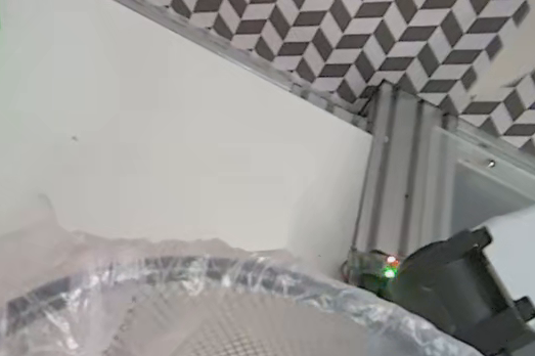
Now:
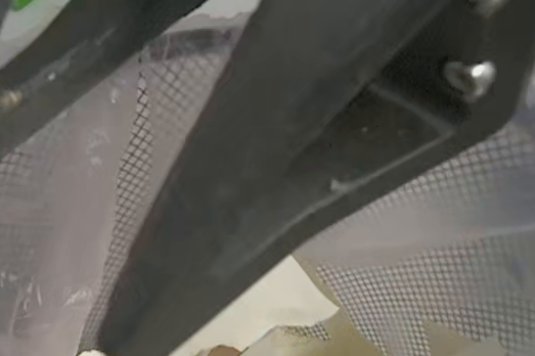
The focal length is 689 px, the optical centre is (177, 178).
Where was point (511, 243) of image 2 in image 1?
out of view
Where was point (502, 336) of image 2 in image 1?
out of view
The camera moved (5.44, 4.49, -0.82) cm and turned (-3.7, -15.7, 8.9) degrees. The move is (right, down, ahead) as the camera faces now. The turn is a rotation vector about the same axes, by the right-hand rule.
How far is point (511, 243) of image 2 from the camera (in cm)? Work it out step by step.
In image 1: out of view, so can't triangulate
Depth ≈ 21.3 cm
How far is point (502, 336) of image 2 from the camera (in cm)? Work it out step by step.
In image 1: out of view, so can't triangulate
Depth ≈ 23.3 cm
